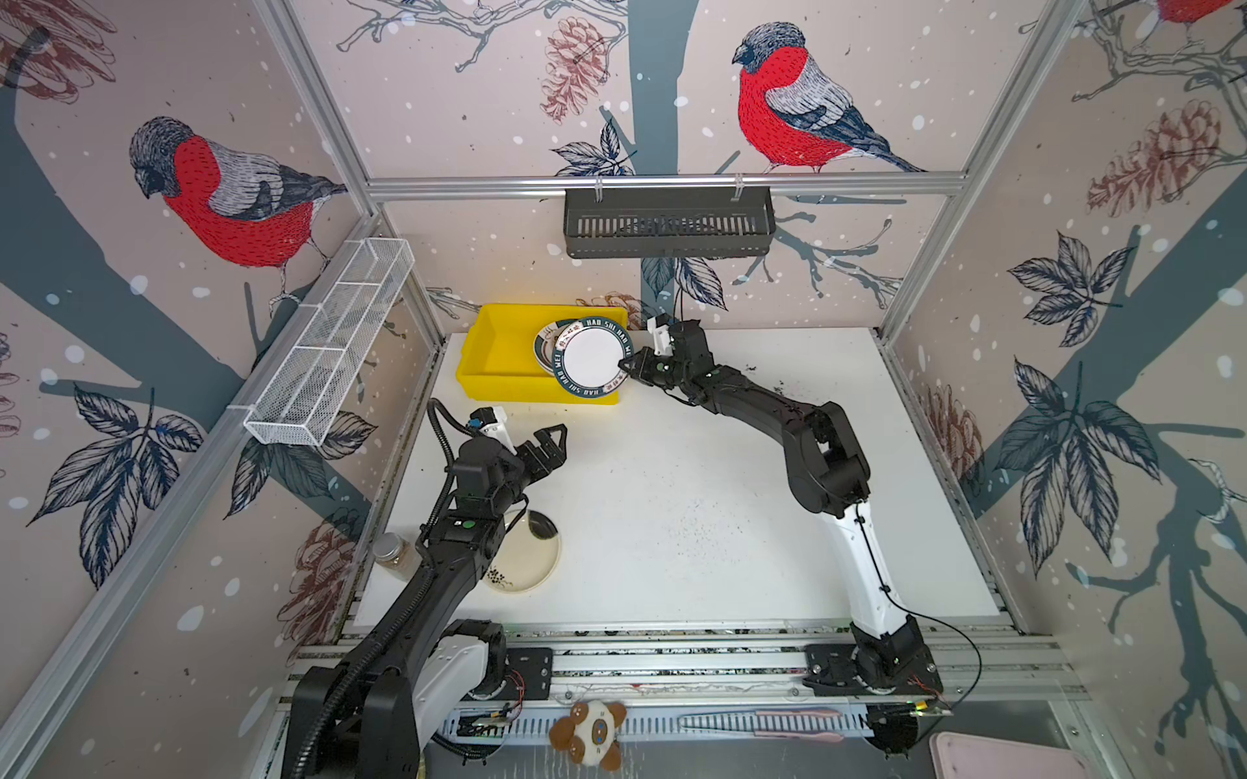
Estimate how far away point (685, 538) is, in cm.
89.5
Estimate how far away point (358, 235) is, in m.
0.939
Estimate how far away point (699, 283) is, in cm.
119.3
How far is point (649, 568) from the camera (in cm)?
86.0
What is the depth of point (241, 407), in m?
0.644
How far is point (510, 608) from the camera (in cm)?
82.3
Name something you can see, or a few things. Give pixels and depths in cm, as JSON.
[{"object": "black hanging basket", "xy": [599, 222], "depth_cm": 97.2}, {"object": "white wire mesh basket", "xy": [299, 402], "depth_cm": 71.7}]
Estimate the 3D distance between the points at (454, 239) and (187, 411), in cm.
62.6
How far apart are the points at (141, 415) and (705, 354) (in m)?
0.764
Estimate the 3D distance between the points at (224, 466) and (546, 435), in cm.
41.1
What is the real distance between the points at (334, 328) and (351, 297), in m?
0.082
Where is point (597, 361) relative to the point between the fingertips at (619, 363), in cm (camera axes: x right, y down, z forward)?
-4.9, -0.6, 2.3
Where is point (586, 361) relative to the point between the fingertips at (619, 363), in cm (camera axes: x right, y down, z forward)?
-7.2, -0.5, 2.4
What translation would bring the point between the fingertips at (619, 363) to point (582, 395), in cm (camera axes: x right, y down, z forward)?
-7.8, 6.6, -0.8
